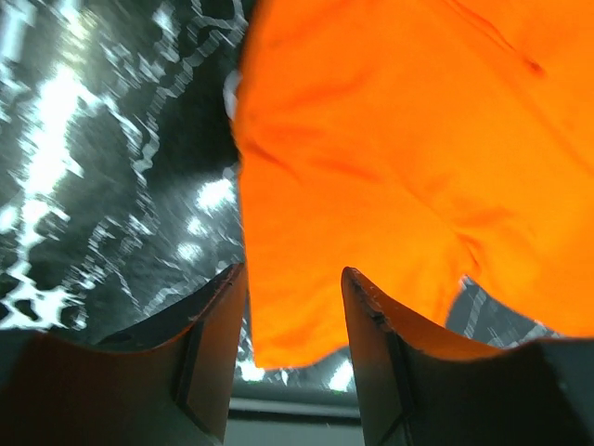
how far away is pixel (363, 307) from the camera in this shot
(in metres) 0.102 m
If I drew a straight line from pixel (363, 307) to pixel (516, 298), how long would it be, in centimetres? 28.3 cm
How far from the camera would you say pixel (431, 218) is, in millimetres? 249 mm
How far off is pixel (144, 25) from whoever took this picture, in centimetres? 15.6 cm
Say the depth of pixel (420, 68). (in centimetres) 19.7 cm
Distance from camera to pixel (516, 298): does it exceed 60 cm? no
